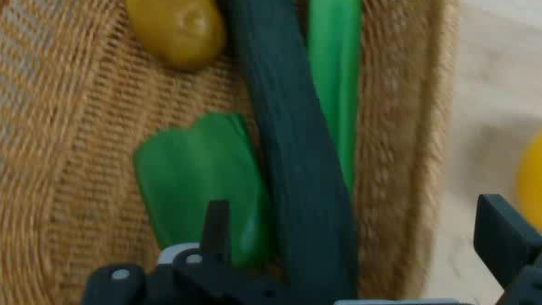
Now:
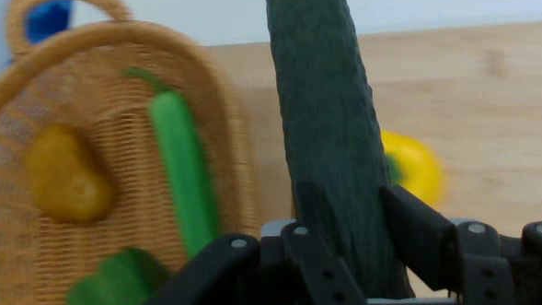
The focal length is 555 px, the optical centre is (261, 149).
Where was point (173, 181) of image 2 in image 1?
[319, 59]
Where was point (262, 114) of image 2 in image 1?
hidden
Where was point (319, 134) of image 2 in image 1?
out of view
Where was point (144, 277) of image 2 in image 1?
[246, 164]
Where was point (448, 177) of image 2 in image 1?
out of view
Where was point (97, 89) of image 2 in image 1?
out of view
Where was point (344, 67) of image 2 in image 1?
out of view
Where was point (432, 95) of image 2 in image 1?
out of view
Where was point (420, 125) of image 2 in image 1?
out of view
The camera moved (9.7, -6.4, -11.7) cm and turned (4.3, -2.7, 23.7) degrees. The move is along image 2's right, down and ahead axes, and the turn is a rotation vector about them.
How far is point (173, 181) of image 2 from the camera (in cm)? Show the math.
Match in image 1: (319, 59)
Lens distortion: small
With the camera's turn undone = (319, 59) rotated by (-4.3, 2.7, -23.7) degrees = (312, 79)
Disparity in x = 312 − 173 = 139 px
Pixels from centre = 312 − 261 = 51 px
Depth = (focal length × move right − pixels from centre × move ahead) ÷ disparity = (555 × 9.7 − 51 × (-11.7)) ÷ 139 = (5383.5 − (-596.7)) ÷ 139 = 5980.2 ÷ 139 = 43.0 cm
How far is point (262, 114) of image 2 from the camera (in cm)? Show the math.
Match in image 1: hidden, so can't triangulate
Depth ≈ 47.9 cm
